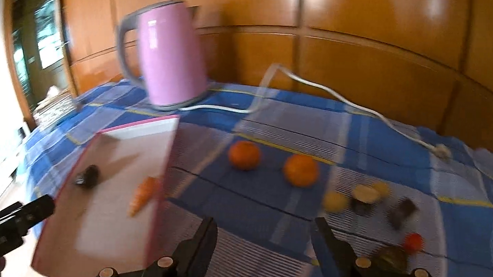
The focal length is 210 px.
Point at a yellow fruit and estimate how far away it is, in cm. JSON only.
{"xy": [335, 201], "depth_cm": 22.6}
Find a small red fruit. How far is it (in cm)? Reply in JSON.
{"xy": [413, 241], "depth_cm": 17.6}
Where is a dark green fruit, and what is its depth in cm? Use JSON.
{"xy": [393, 258], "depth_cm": 16.1}
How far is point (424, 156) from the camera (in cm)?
27.8
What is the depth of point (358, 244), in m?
0.200
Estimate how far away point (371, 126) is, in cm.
35.1
